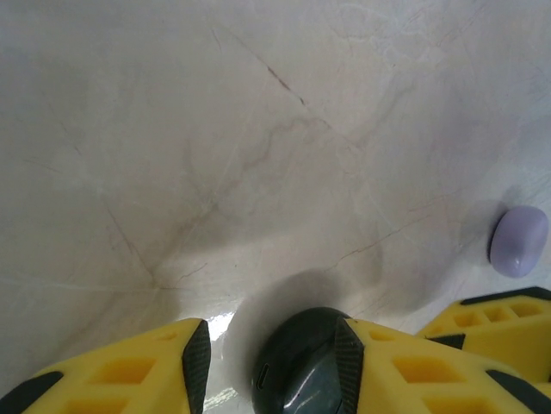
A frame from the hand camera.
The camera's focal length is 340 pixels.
Query: I'd like the distance from the camera to the surface at [216, 325]. Measure in centimeters.
Result: 10.8 centimeters.
Query: Tell me how far into the scene the surface at [516, 284] sits, measured from the camera. Measure in centimeters.
Result: 28.2 centimeters.
Query: Is the surface at [16, 193] in front of the surface at [242, 58], as seen from the camera? (Y/N)
Result: Y.
Query: the surface at [492, 61] vs the surface at [102, 313], which is further away
Result: The surface at [492, 61].
Query: Quick one: depth of the surface at [47, 242]? Measure in centimeters.
Result: 7.5 centimeters.
